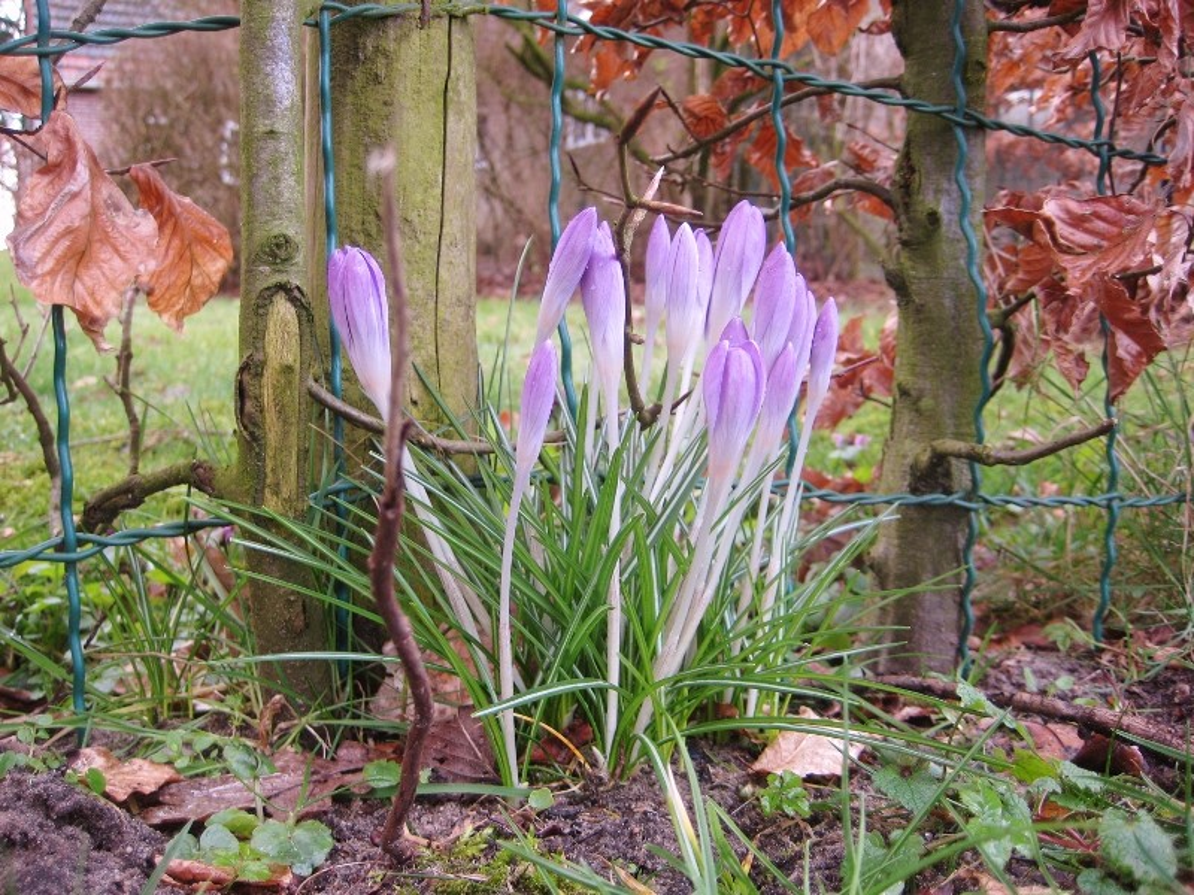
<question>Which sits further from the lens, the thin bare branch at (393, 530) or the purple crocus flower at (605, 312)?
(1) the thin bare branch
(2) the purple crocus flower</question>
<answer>2</answer>
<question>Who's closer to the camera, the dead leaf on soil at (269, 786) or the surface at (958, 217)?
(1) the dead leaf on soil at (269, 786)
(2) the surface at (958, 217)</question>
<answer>1</answer>
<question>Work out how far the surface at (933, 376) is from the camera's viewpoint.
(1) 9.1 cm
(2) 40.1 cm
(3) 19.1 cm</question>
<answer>2</answer>
